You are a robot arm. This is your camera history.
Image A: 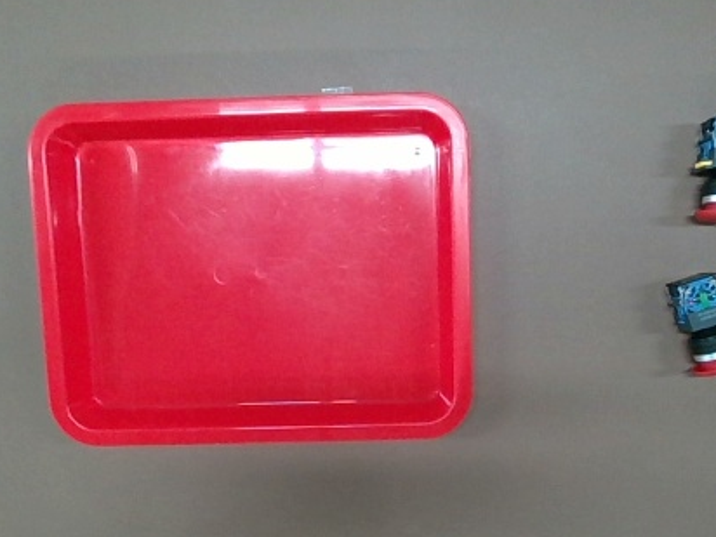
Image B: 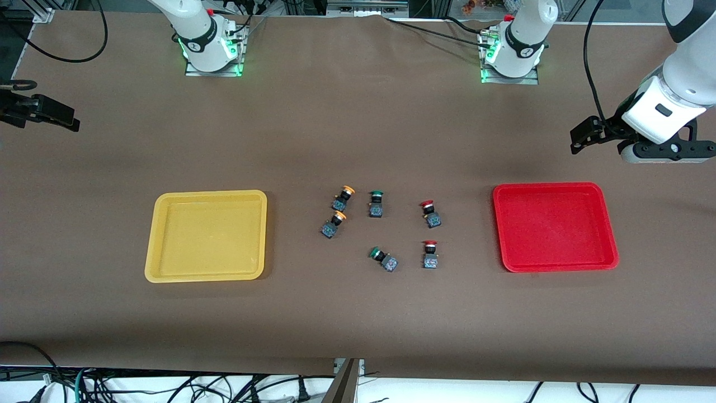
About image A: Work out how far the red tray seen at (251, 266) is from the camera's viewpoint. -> Estimated at 54.8 cm.
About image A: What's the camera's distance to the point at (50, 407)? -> The depth is 53.3 cm.
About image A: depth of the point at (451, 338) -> 52.1 cm from the camera.
